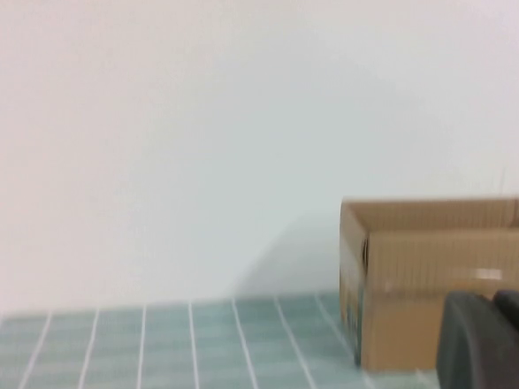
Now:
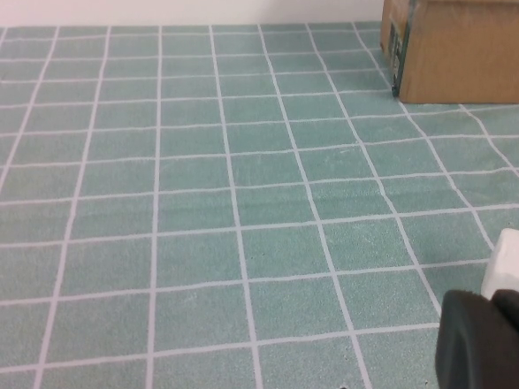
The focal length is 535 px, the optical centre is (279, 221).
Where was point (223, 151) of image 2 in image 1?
out of view
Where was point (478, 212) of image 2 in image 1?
out of view
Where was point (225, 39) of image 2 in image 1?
[202, 316]
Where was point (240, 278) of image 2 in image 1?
out of view
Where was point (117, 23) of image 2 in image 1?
[105, 304]
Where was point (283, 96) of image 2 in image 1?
[255, 371]
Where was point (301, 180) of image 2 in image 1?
out of view
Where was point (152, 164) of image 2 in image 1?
out of view
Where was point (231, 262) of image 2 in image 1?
out of view
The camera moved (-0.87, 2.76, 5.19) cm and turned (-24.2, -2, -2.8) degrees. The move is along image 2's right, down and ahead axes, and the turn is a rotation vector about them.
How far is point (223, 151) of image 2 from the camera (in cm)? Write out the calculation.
Same point in image 1: out of view, so can't triangulate
Depth by eye ≈ 38.4 cm
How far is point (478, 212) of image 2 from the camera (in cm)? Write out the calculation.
Same point in image 1: out of view, so can't triangulate
Depth by eye ≈ 33.8 cm
